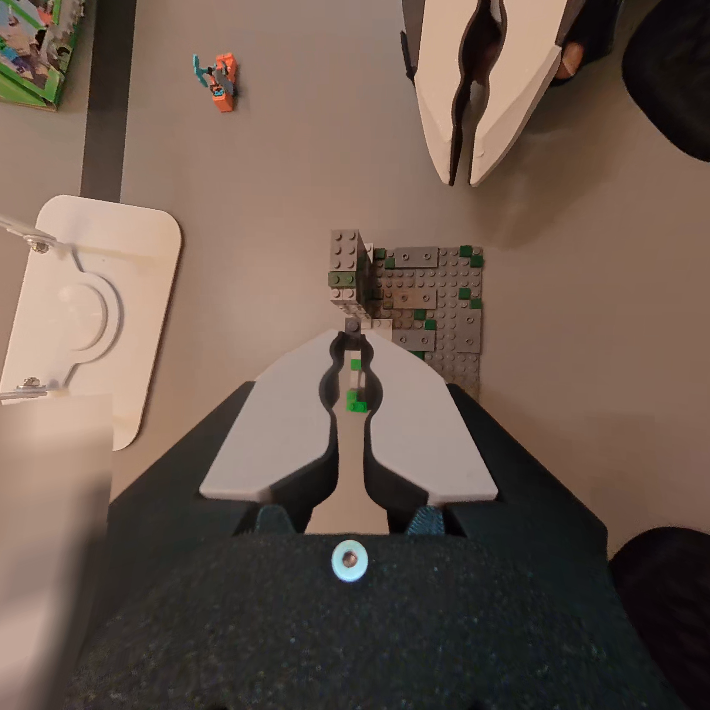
<question>Give the depth of the small dark grey brick at (352,326) relative to the camera.</question>
<answer>0.142 meters</answer>
<question>Let me know the depth of the white stand at (96,307).</question>
<answer>0.275 meters</answer>
<question>Say which is nearer to the lens: the tall grey tower at (347,265) or the grey studded baseplate at (453,284).</question>
<answer>the tall grey tower</answer>
<question>nearer the camera? pixel (379,455) or pixel (168,95)</question>
<answer>pixel (379,455)</answer>
<question>Depth of the green box at (30,50) from the viewer?</question>
<answer>0.274 meters</answer>
<question>What depth would a depth sensor at the camera report for pixel (449,148)?</question>
<answer>0.155 meters</answer>
